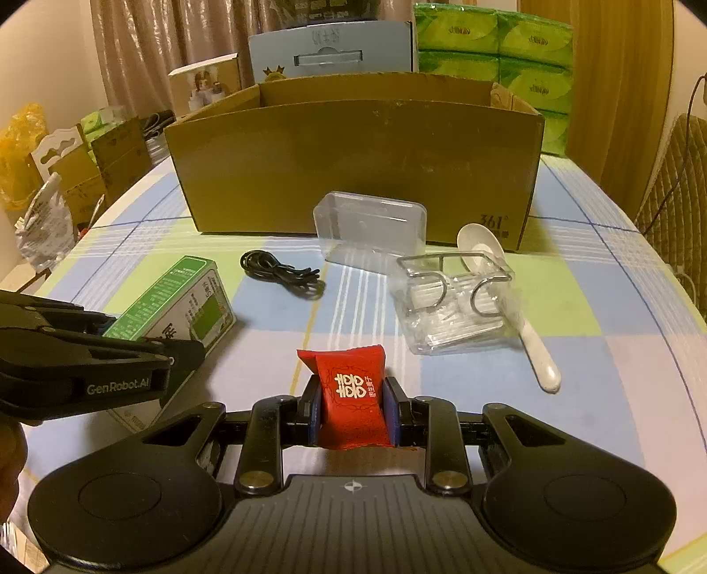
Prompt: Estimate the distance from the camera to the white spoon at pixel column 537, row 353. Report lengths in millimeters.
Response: 186 mm

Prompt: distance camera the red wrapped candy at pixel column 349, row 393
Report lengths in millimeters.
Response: 131 mm

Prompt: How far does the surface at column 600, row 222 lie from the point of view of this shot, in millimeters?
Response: 313 mm

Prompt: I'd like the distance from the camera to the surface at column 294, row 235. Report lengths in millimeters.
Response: 318 mm

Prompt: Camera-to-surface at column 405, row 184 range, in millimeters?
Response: 253 mm

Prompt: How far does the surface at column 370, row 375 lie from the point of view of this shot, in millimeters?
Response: 141 mm

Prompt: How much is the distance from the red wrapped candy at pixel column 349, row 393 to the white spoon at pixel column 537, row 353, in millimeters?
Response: 131 mm

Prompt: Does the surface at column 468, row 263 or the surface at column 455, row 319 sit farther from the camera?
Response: The surface at column 468, row 263

